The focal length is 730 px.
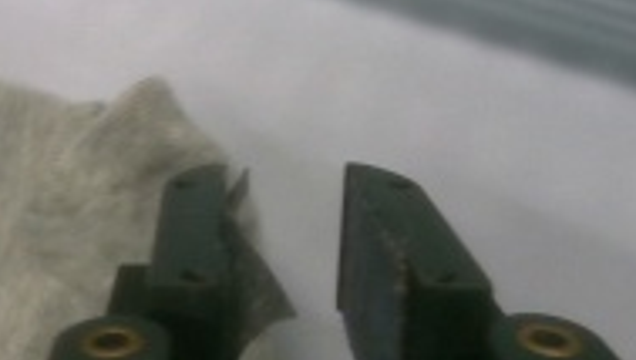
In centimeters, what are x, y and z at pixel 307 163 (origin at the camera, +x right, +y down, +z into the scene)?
(-0.3, -0.3, 15.3)

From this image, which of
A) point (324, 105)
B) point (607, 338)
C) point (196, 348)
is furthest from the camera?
point (324, 105)

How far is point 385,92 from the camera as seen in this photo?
15.9cm

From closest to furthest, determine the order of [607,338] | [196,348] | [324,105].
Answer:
[196,348] < [607,338] < [324,105]

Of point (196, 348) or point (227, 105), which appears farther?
point (227, 105)

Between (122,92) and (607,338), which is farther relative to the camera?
(122,92)

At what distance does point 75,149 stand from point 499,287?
0.285 feet

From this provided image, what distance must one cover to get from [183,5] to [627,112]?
9.8 centimetres

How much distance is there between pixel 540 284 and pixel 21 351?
94 mm

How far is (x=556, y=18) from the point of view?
16.4 centimetres

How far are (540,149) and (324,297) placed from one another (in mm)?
52

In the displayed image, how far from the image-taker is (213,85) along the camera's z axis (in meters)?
0.161

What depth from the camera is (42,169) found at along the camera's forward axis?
147mm

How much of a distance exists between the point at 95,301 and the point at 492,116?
87 mm

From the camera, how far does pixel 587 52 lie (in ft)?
0.527

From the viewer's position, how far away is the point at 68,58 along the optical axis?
16.6 cm

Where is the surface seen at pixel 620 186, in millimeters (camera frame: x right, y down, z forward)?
(57, 1, 148)

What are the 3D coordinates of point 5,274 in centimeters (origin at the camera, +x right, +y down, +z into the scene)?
(-6.0, 1.8, 13.3)

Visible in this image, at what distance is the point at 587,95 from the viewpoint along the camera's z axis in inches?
6.15

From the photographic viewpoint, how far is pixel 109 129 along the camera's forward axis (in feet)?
0.483

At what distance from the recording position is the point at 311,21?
167mm

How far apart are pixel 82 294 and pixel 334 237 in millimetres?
50

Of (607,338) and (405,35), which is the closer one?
(607,338)
